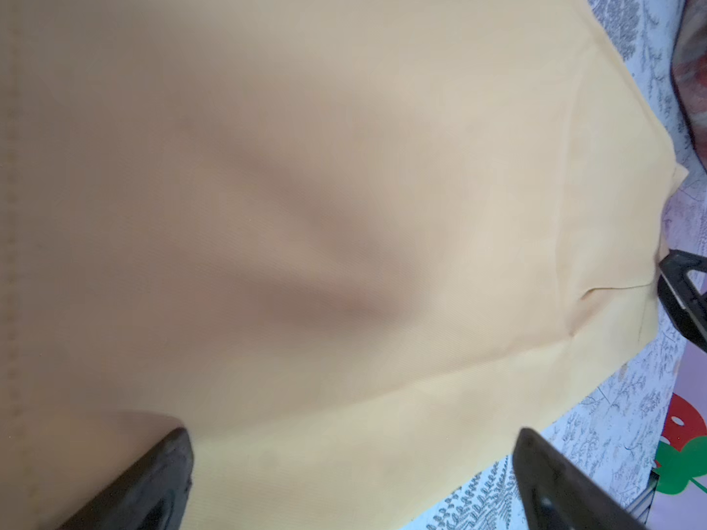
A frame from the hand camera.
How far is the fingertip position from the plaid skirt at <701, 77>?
0.356 m.
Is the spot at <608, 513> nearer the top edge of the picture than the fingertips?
No.
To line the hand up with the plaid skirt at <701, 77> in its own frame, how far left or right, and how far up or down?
0.267 m right, then 0.091 m up.
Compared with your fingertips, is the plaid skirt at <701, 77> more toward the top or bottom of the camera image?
Top.
